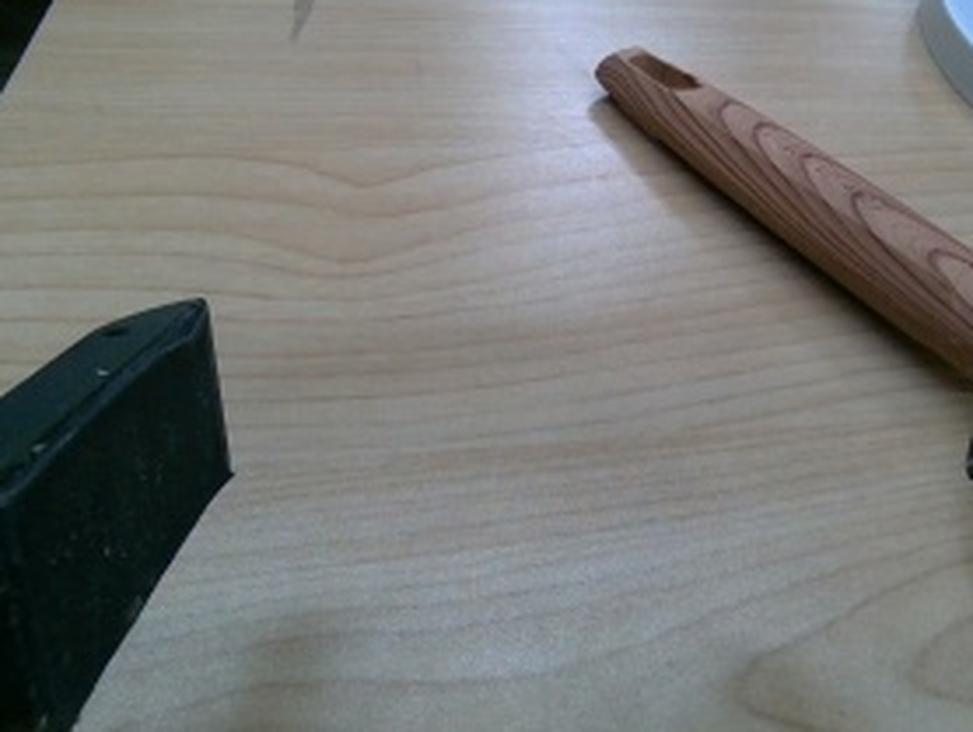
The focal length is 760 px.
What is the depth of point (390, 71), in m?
0.21
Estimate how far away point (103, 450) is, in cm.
6.7
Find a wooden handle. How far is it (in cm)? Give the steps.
Location: (911, 271)
Opposite edges: (780, 235), (835, 162)
Apparent span = √((835 - 780)² + (235 - 162)²) = 91 px
Actual span ≈ 1.9 cm
Depth = focal length · actual span / apparent span = 760 · 1.9 / 91 = 15.9 cm
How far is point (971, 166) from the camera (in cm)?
19.8
